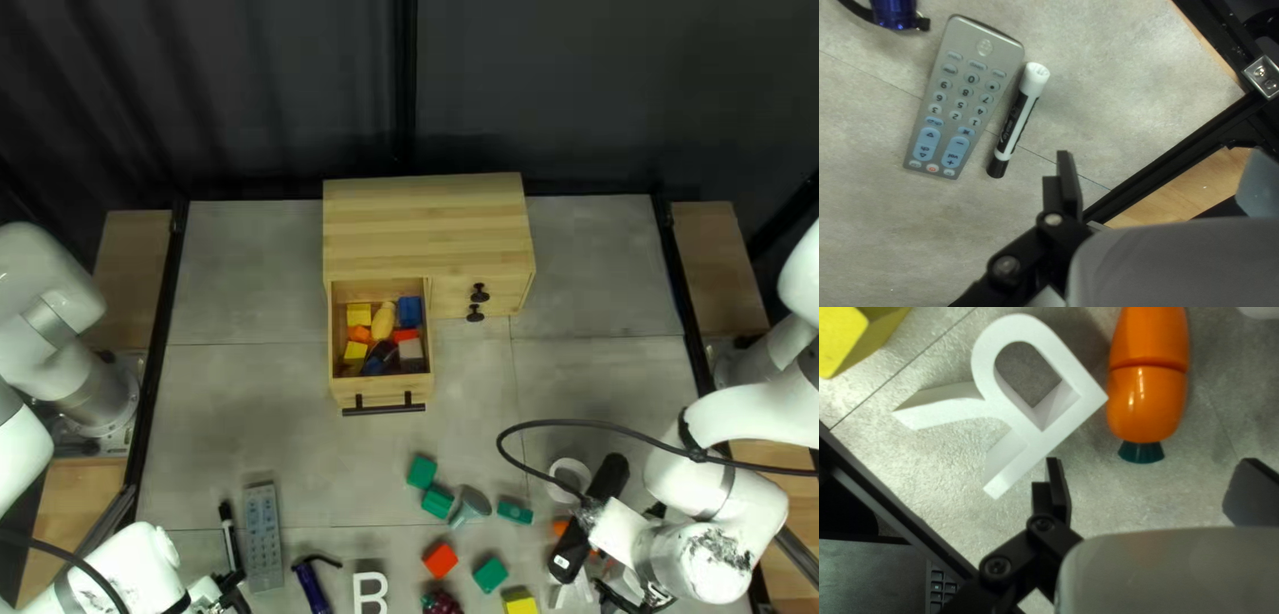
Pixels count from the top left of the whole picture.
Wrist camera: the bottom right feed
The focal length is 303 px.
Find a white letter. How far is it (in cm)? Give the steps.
Location: (1081, 383)
Edges: (971, 371), (1047, 455)
Span in pixels = √((1047 − 971)² + (455 − 371)²) = 113 px
Actual span ≈ 4.4 cm
Distance = focal length × actual span ÷ span in pixels = 303 × 4.4 ÷ 113 = 11.8 cm
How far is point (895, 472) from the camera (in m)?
0.168
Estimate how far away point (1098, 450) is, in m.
0.171
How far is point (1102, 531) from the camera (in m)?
0.194
